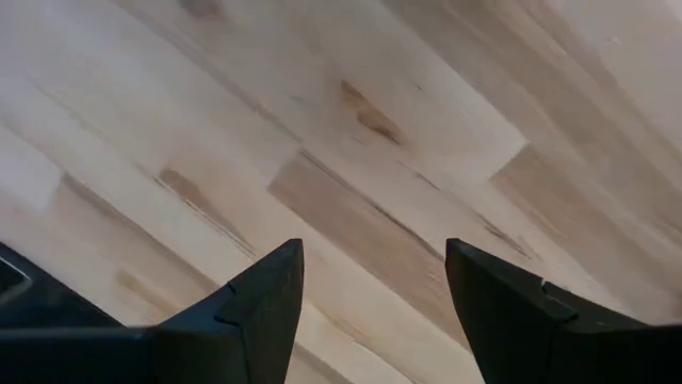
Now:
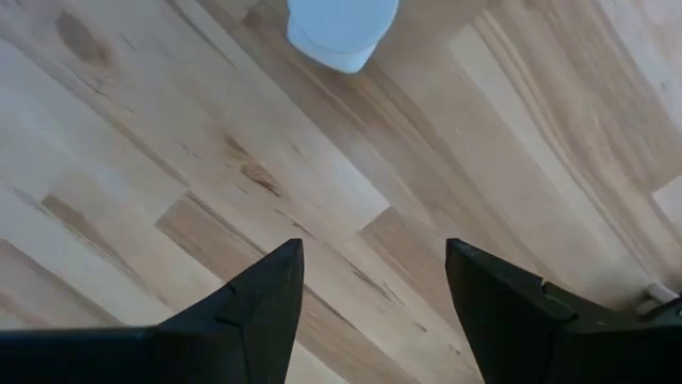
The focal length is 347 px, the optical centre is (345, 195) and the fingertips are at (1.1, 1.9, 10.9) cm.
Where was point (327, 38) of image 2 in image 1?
out of view
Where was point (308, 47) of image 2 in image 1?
out of view
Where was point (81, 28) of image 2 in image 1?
out of view
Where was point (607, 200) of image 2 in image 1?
out of view
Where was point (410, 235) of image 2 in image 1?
[553, 176]
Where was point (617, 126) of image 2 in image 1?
out of view
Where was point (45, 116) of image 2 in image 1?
[159, 84]
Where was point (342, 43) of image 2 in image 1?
out of view
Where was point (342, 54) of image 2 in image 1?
out of view
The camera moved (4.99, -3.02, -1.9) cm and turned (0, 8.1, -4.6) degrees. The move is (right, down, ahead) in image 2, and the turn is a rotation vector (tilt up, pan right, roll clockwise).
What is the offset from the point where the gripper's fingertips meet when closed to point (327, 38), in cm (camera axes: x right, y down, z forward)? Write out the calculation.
In image 1: out of view, so can't triangulate
Depth ≈ 12.7 cm
Right of the camera = (x − centre x) × depth ÷ focal length = (327 − 345) × 12.7 ÷ 347 = -0.7 cm
Down from the camera = (y − centre y) × depth ÷ focal length = (38 − 195) × 12.7 ÷ 347 = -5.7 cm
From the fingertips = (right, down, depth) − fingertips = (-0.7, -5.7, 12.7) − (1.1, 1.9, 10.9) = (-1.8, -7.6, 1.8) cm
Is that point where the fingertips would close? no
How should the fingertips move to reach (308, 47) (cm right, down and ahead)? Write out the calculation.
In image 1: out of view, so can't triangulate
Depth ≈ 14.8 cm
Right of the camera = (x − centre x) × depth ÷ focal length = (308 − 345) × 14.8 ÷ 347 = -1.6 cm
Down from the camera = (y − centre y) × depth ÷ focal length = (47 − 195) × 14.8 ÷ 347 = -6.3 cm
From the fingertips = (right, down, depth) − fingertips = (-1.6, -6.3, 14.8) − (1.1, 1.9, 10.9) = (-2.7, -8.2, 3.9) cm
Is that point where the fingertips would close? no
